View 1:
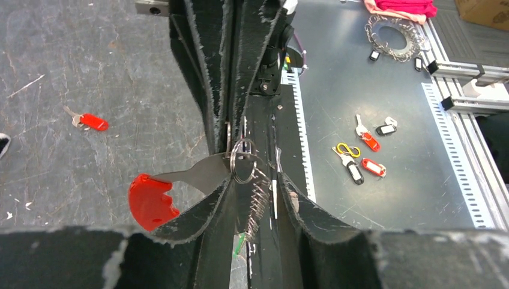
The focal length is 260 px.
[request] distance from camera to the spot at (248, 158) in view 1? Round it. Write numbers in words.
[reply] fourteen centimetres
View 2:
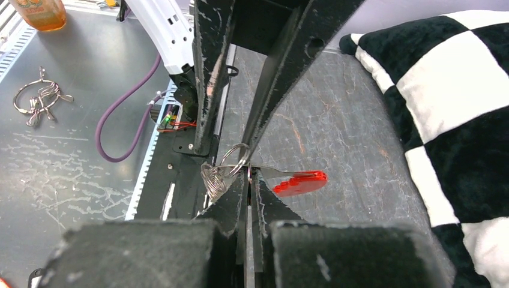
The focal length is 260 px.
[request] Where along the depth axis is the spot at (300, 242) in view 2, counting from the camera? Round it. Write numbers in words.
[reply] three centimetres
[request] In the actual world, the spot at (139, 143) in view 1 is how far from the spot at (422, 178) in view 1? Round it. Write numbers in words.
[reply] fifty-six centimetres
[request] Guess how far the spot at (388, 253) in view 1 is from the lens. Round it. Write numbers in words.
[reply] three centimetres
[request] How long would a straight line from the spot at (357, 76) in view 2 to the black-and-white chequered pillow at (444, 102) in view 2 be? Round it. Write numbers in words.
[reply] twenty-two centimetres
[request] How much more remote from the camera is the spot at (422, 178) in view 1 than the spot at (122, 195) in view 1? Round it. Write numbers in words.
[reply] twelve centimetres
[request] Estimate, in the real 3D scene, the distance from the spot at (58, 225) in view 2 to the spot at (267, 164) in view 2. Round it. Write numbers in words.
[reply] thirty-six centimetres
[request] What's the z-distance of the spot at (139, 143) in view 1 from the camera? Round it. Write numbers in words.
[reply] forty-six centimetres
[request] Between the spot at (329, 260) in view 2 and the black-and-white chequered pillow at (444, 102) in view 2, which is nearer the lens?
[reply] the spot at (329, 260) in view 2
